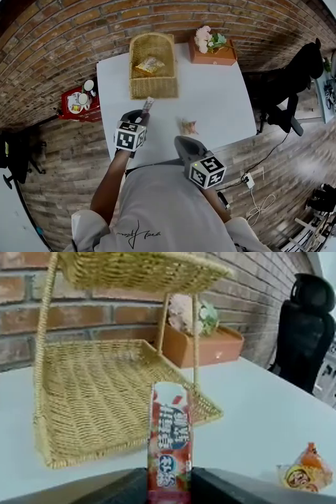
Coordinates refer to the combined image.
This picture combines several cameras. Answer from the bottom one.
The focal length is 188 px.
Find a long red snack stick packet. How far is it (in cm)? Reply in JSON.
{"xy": [170, 453], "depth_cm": 10.5}
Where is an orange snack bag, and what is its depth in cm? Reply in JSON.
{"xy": [308, 471], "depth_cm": 18.5}
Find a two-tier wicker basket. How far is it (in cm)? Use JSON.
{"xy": [117, 391], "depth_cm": 30.4}
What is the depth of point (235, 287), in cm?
72.4
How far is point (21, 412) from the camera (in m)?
0.245
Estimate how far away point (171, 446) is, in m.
0.107
